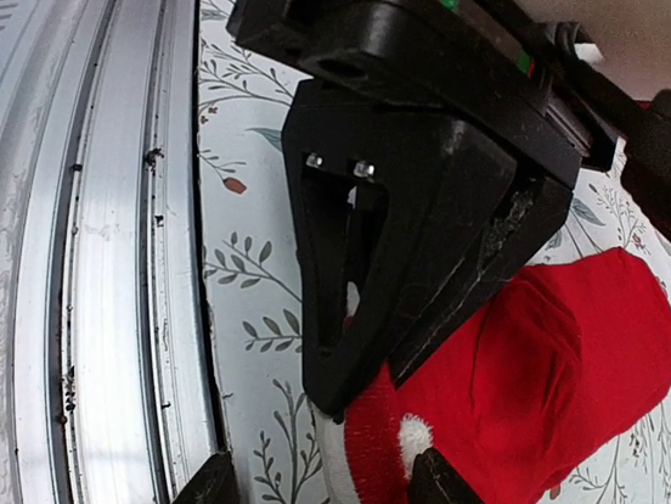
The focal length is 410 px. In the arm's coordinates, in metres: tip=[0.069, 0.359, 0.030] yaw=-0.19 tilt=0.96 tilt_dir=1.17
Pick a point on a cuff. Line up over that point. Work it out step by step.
Cuff: at (366, 460)
Going straight down, the gripper lands at: (303, 468)
Offset right in the picture ~ 0.009 m
Offset up in the picture ~ 0.003 m
Picture right, in the arm's axes = (cos(yaw), sin(yaw)) = (cos(-0.19), sin(-0.19)) = (0.982, -0.189)
Picture up, in the arm's axes = (-sin(yaw), cos(yaw)) = (0.189, 0.982)
Move = offset right * picture right + offset up * picture up = 0.009 * (0.982, -0.189) + 0.003 * (0.189, 0.982) = (0.009, 0.001) m
Goal = tip + move = (0.069, 0.359) + (0.009, 0.001) = (0.078, 0.360) m
Distance to move = sqrt(0.009**2 + 0.001**2) = 0.009 m
Lined up to begin with (within 0.02 m)? 0.009 < 0.02, so yes
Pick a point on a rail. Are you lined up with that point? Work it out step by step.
Rail: at (112, 273)
Going straight down, the gripper lands at: (303, 468)
Offset right in the picture ~ -0.063 m
Offset up in the picture ~ 0.055 m
Picture right, in the arm's axes = (cos(yaw), sin(yaw)) = (cos(-0.19), sin(-0.19)) = (0.982, -0.189)
Picture up, in the arm's axes = (-sin(yaw), cos(yaw)) = (0.189, 0.982)
Move = offset right * picture right + offset up * picture up = -0.063 * (0.982, -0.189) + 0.055 * (0.189, 0.982) = (-0.051, 0.066) m
Goal = tip + move = (0.069, 0.359) + (-0.051, 0.066) = (0.018, 0.425) m
Distance to move = sqrt((-0.051)**2 + 0.066**2) = 0.083 m
Lined up (within 0.02 m)? 0.083 >= 0.02, so no
